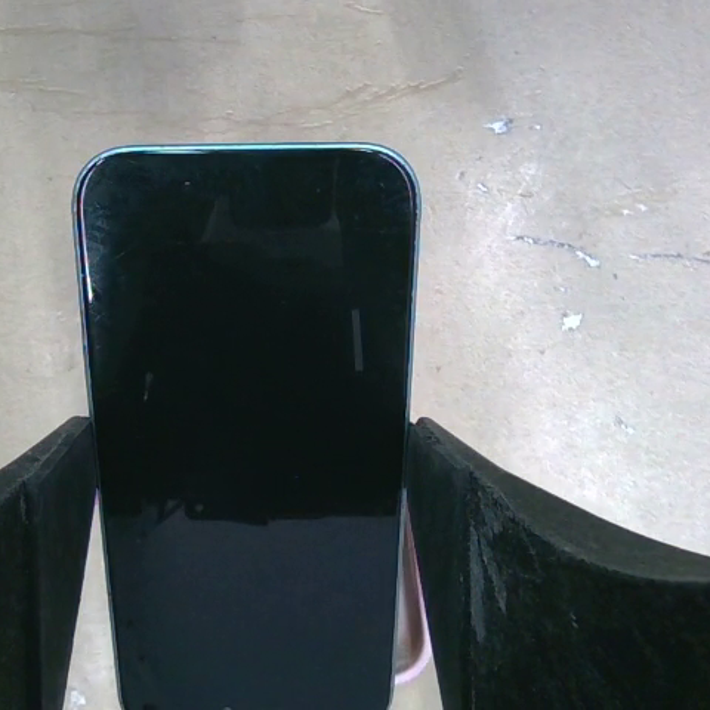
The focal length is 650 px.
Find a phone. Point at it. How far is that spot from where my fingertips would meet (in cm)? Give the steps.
Where the fingertips would meet: pixel (253, 431), depth ≈ 15.0 cm
Phone: pixel (246, 240), depth ≈ 13.3 cm
Ahead = object depth - fingertip depth = 13.3 - 15.0 = -1.7 cm
Right of the fingertips ≈ -0.1 cm
Down from the fingertips ≈ -4.1 cm
Distance = √(ahead² + right² + down²) = √((-1.7)² + (-0.1)² + (-4.1)²) = 4.4 cm
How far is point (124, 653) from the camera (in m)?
0.16
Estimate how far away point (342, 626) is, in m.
0.15
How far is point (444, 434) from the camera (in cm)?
13.0
